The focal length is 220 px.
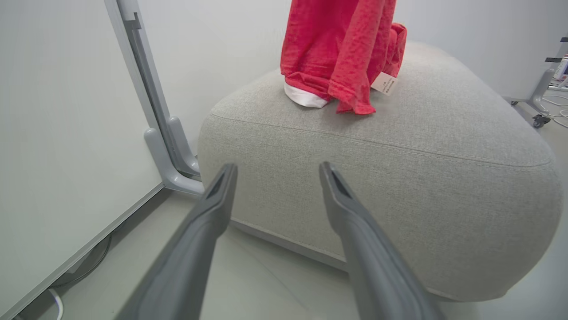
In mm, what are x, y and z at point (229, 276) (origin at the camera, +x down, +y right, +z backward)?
(273, -122, -475)

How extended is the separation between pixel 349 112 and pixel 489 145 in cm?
17.0

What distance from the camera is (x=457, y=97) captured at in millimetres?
327

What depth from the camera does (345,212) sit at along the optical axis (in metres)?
0.075

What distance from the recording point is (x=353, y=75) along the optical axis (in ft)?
0.938

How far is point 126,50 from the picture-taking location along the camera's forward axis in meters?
0.471

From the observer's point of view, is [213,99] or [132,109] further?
[213,99]

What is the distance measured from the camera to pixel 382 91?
0.352 meters

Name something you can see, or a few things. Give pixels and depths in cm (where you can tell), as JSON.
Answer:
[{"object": "grey seat", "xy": [377, 169], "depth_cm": 27.7}, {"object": "wheeled stand", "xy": [538, 120]}]

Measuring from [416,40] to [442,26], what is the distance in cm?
11.8

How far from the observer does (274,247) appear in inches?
20.95

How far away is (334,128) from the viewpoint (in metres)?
0.306

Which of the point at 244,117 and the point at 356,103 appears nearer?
the point at 356,103

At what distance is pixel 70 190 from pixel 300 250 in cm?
47.8

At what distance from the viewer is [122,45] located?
1.518ft

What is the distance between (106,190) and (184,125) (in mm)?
275

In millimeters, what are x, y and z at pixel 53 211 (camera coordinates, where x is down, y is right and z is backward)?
(113, -446, -396)
